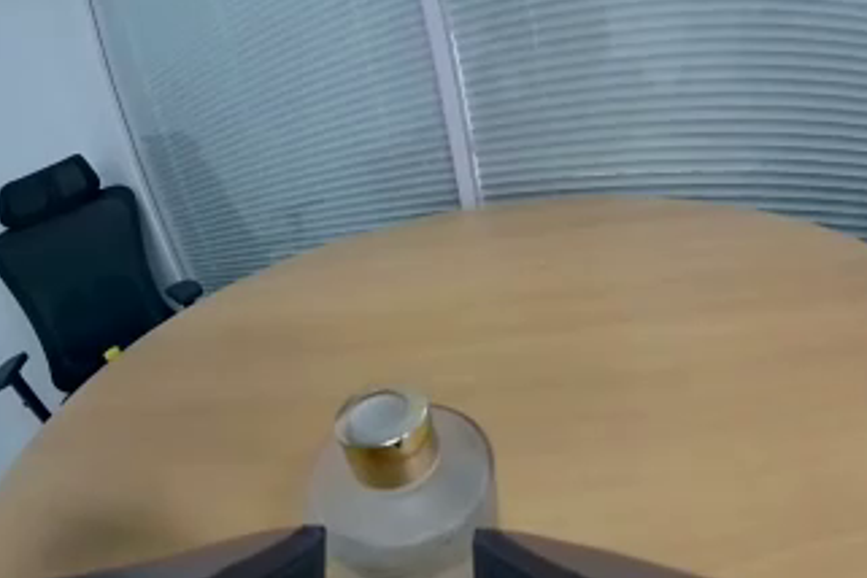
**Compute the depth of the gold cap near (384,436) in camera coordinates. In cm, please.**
About 11.7 cm

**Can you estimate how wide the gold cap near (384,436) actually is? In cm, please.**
About 3.0 cm

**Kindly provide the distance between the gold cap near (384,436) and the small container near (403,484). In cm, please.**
About 1.8 cm

